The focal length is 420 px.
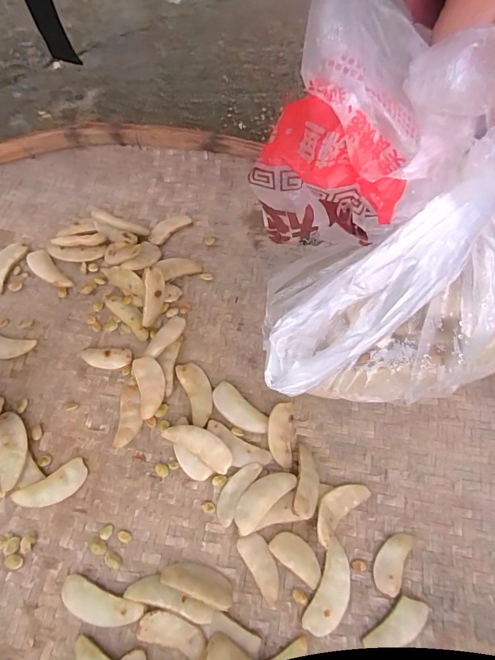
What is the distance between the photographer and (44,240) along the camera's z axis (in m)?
0.515

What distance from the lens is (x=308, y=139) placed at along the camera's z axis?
0.575 feet

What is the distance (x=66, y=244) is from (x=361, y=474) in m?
0.413

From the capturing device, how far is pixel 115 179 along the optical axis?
556mm

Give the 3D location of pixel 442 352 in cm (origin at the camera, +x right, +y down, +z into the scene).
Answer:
(10.0, 1.2, 21.4)

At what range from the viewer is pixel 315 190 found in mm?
189

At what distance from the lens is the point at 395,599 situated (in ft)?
1.165

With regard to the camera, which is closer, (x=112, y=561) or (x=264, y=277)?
(x=112, y=561)

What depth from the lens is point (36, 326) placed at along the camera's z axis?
0.464 m

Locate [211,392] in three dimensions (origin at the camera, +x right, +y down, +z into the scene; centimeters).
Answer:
(-3.7, 6.4, 42.8)

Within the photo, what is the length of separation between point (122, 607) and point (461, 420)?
0.355 metres

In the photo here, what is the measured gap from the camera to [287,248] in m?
0.507

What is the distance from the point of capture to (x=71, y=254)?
0.502m

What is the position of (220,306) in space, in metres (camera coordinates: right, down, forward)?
(-0.031, -0.027, 0.476)

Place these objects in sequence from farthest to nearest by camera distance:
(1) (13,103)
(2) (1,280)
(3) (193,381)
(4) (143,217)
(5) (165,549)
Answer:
(1) (13,103) > (4) (143,217) > (2) (1,280) > (3) (193,381) > (5) (165,549)

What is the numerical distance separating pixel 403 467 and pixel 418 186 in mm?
308

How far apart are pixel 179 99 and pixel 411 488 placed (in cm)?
61.9

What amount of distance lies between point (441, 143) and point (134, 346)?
0.360 m

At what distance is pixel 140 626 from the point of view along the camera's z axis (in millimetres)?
342

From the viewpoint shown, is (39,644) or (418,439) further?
(418,439)

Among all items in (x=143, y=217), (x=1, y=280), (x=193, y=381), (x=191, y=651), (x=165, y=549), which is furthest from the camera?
(x=143, y=217)

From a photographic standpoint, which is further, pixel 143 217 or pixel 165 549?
pixel 143 217

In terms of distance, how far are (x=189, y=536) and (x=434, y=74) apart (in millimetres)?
382
